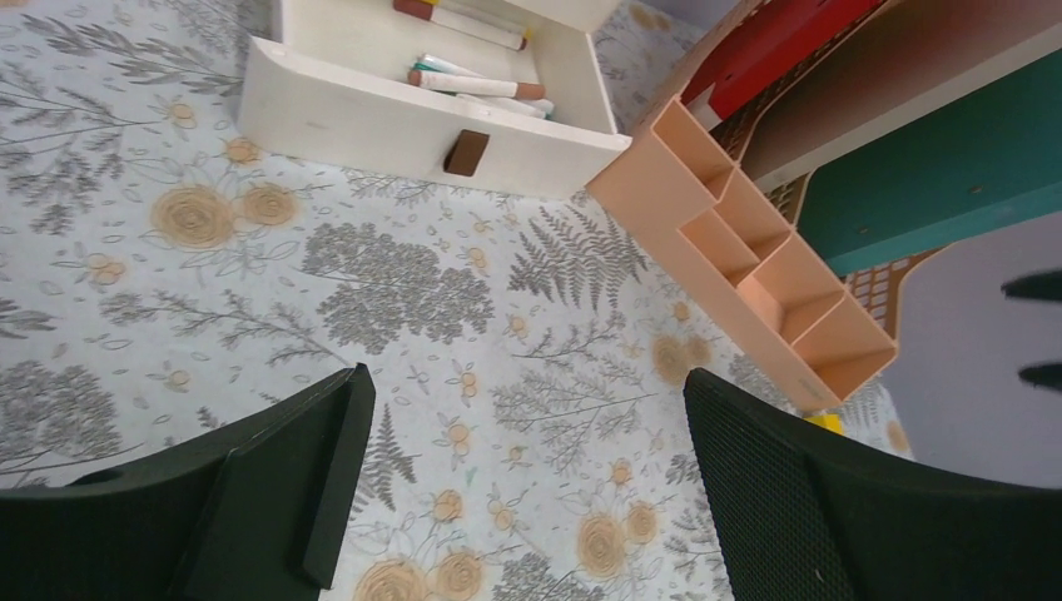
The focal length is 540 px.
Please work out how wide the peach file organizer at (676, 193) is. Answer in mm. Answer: About 107 mm.
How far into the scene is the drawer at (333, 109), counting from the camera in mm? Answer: Somewhere near 315 mm.
